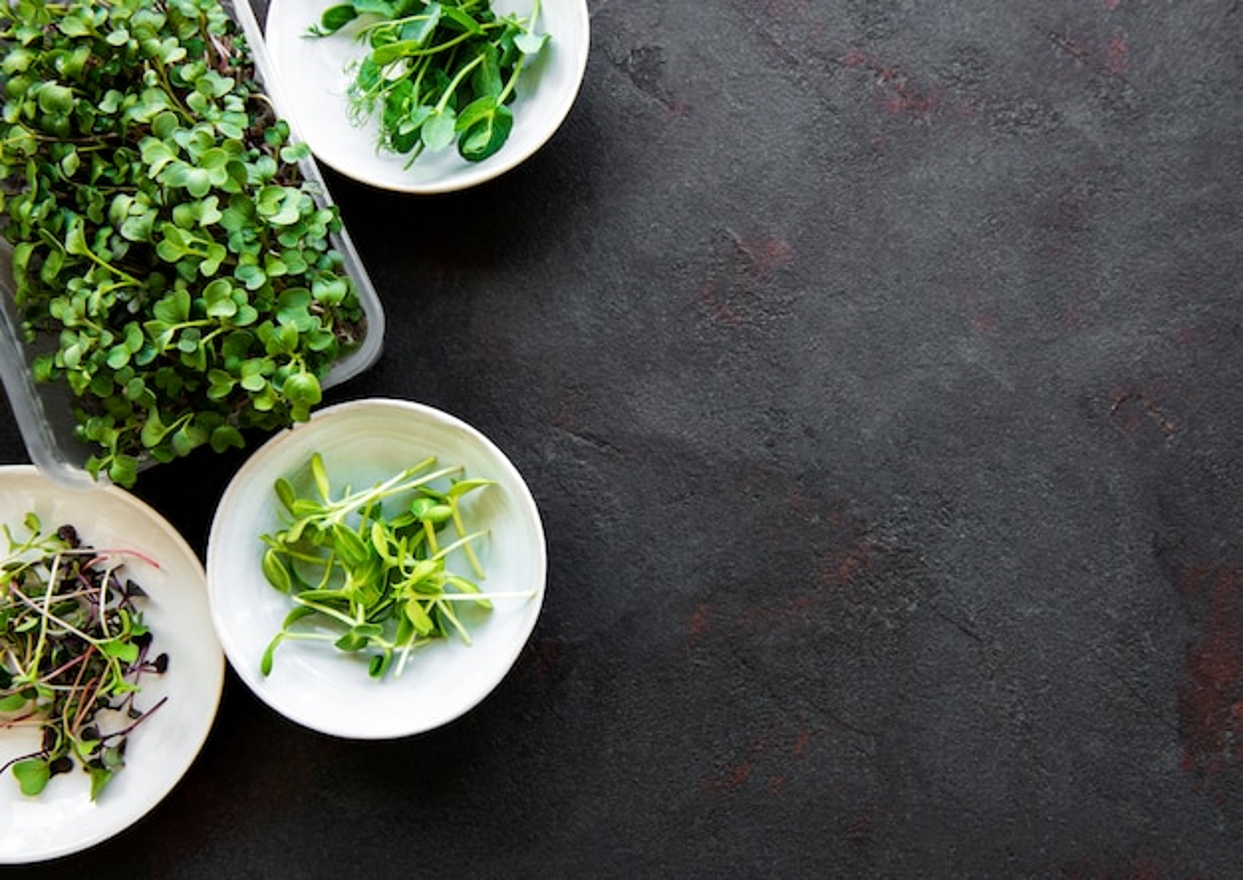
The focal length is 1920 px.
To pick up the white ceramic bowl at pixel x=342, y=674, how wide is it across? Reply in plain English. 0.130 m
